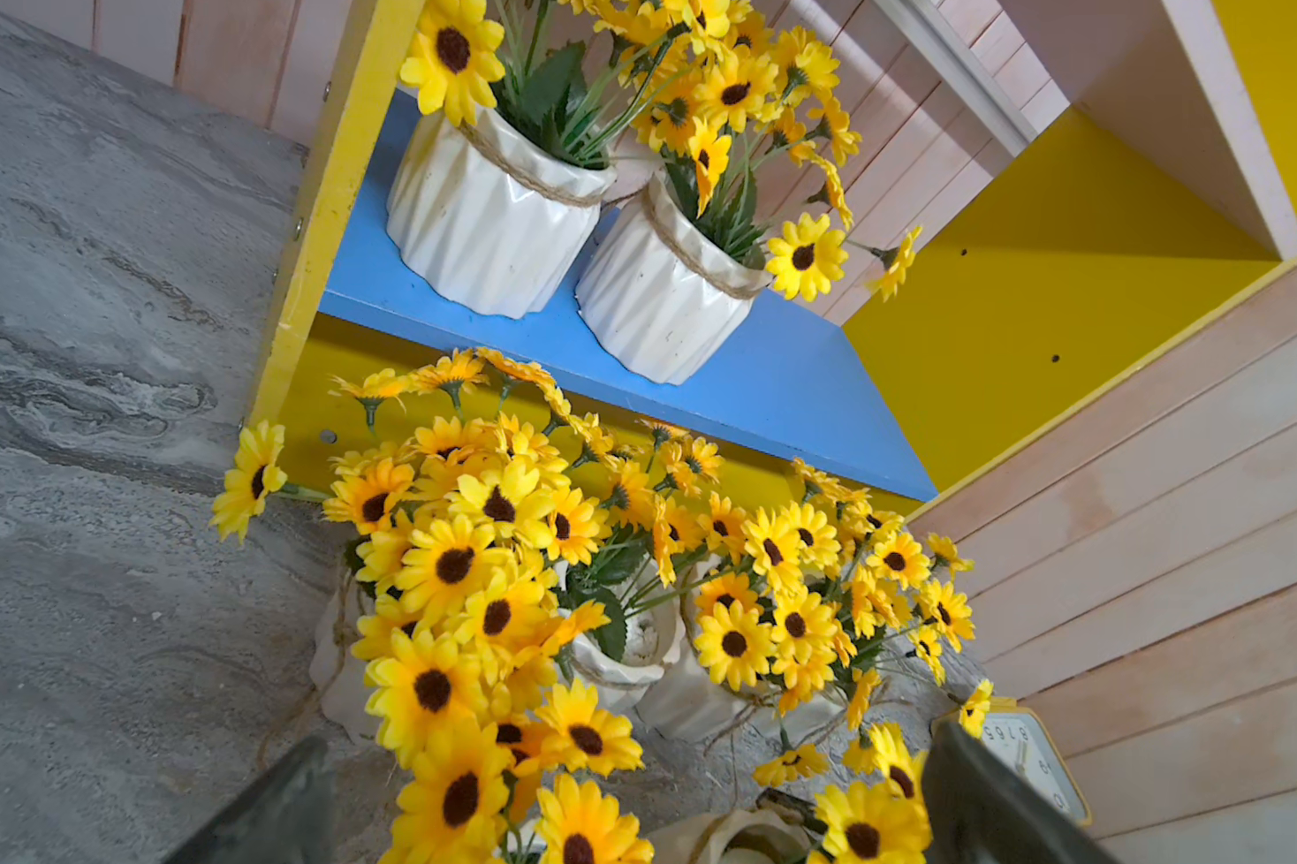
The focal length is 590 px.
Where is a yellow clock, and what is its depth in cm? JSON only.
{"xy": [1012, 732], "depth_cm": 55.8}
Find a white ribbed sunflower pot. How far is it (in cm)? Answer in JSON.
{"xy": [489, 207], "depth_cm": 25.3}
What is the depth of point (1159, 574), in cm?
64.0
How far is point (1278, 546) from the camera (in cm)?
57.5
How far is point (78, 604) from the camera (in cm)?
25.1
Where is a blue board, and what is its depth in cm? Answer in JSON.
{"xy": [783, 394], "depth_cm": 43.4}
